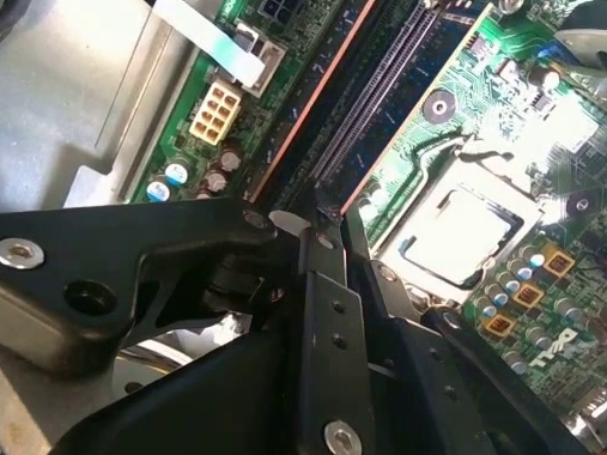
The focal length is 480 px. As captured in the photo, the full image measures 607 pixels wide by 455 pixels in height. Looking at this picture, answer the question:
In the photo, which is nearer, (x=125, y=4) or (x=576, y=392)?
(x=125, y=4)

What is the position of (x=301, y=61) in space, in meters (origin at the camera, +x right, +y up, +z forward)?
(-0.001, 0.055, 0.159)

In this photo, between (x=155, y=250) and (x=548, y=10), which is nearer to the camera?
(x=155, y=250)

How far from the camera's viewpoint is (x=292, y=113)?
0.495 feet

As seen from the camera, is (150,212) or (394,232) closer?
(150,212)

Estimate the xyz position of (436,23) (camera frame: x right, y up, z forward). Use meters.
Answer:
(0.041, 0.063, 0.146)

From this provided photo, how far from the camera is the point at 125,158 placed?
18.4 centimetres

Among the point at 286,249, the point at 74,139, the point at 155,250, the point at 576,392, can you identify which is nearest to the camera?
the point at 155,250

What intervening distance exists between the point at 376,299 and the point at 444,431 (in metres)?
0.044

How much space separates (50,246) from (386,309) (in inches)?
2.70

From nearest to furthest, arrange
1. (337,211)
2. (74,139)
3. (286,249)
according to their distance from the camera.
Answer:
(286,249), (337,211), (74,139)

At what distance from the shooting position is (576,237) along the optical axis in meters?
0.197

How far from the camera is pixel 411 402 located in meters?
0.080

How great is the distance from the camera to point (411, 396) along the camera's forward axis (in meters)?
0.081

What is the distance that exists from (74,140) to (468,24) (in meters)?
0.147

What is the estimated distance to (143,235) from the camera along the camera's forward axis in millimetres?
88

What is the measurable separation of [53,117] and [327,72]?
0.367ft

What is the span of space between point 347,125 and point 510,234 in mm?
83

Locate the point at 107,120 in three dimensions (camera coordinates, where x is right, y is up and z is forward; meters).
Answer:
(-0.075, 0.041, 0.182)

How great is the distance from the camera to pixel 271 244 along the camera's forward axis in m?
0.109

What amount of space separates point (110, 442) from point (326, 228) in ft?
0.283

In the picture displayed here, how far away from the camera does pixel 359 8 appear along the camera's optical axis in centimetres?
12.8

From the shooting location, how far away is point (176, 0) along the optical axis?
0.139m
